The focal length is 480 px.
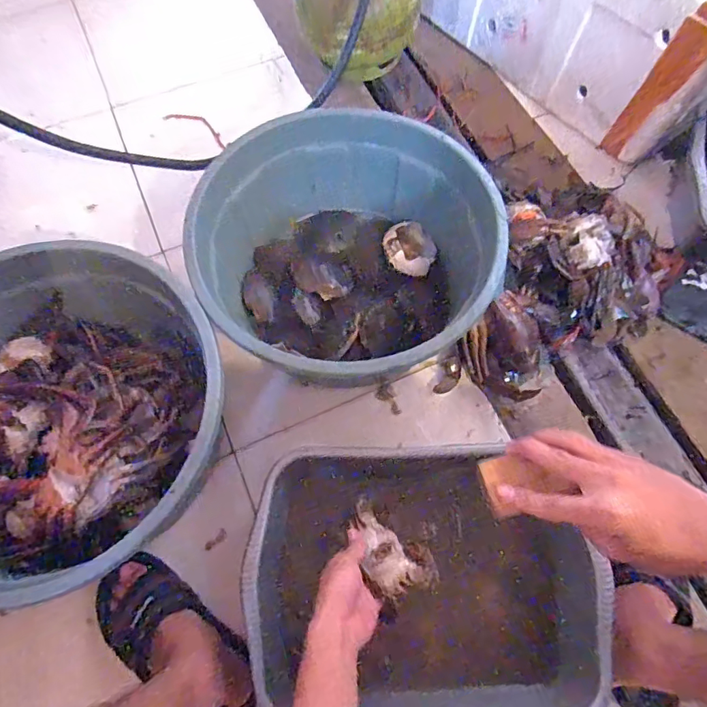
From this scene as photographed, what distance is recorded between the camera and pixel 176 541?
0.653 m

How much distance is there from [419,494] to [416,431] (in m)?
0.149

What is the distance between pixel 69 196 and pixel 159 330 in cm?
39.4

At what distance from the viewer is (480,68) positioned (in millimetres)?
1012

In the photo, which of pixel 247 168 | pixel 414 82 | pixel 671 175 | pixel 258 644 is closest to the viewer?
pixel 258 644

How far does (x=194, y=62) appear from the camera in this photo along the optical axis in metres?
1.049

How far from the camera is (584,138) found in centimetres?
94.6

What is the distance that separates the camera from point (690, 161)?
31.00 inches

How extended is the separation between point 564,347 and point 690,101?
442 millimetres

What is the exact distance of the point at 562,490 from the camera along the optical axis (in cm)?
36.3

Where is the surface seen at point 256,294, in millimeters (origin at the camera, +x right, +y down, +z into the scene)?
(-160, -97, 789)

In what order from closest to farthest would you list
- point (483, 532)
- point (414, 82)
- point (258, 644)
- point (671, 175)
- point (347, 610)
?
point (347, 610), point (258, 644), point (483, 532), point (671, 175), point (414, 82)

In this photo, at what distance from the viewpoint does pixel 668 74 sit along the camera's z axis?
2.517 ft

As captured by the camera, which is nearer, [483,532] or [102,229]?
[483,532]

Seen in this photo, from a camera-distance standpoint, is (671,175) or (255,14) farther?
(255,14)

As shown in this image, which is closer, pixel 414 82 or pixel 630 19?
pixel 630 19

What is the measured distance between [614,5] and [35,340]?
1031mm

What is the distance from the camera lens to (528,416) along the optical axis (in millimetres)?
735

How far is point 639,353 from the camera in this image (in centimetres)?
77.5

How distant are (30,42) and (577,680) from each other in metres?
1.500

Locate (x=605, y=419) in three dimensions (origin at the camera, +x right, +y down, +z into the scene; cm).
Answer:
(39.3, 10.4, 74.9)

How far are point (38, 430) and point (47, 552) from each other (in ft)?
0.503

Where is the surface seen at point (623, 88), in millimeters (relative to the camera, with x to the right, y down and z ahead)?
(471, -461, 836)
